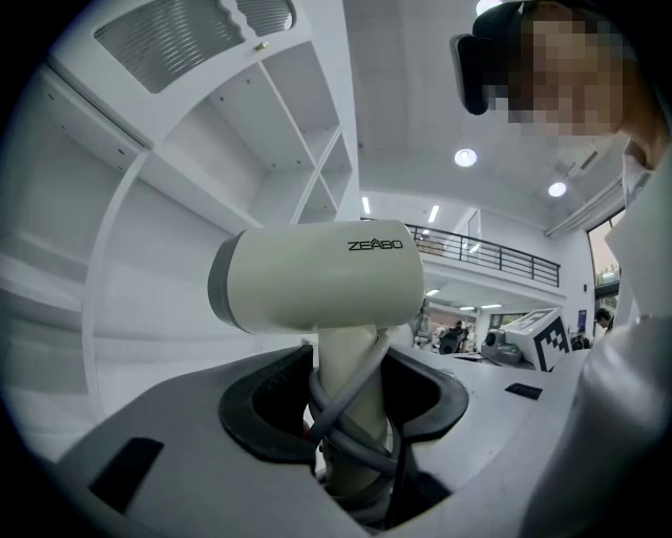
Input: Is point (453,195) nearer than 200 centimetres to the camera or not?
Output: no
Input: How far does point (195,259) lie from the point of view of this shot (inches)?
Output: roughly 16.4 inches
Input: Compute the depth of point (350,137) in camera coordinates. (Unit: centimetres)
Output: roughly 119.7 centimetres
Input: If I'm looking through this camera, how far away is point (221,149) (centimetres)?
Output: roughly 37.8 centimetres
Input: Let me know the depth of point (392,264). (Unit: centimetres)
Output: roughly 7.5 centimetres
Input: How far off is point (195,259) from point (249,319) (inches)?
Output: roughly 21.4 inches
